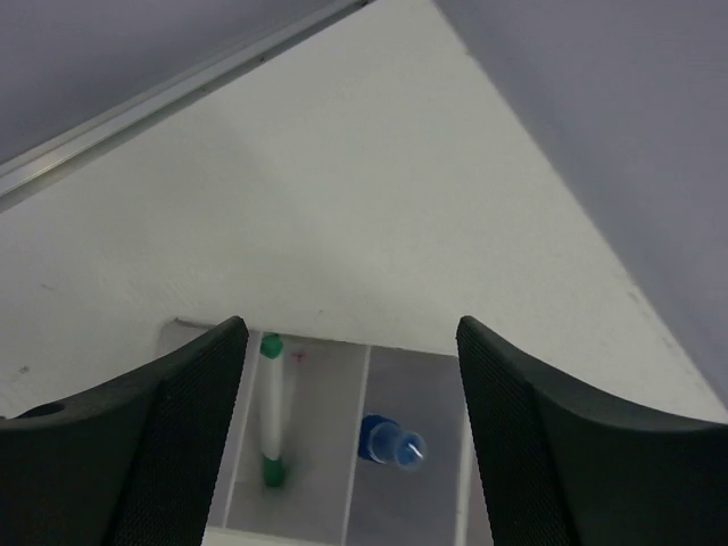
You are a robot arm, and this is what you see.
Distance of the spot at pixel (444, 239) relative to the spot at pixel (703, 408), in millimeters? 400 millimeters
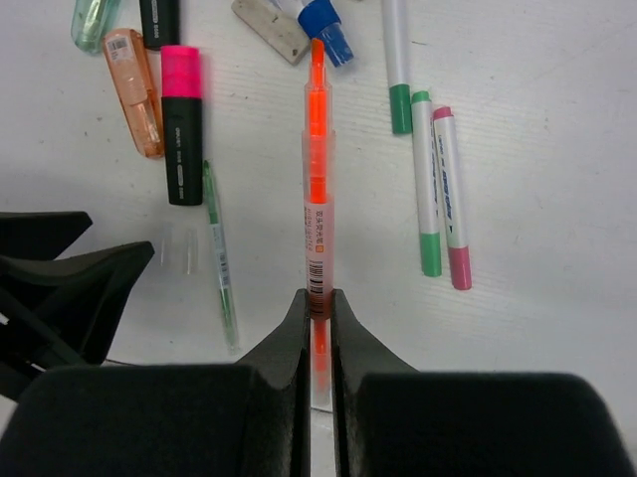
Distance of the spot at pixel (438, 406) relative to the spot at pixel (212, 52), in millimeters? 287 millimeters
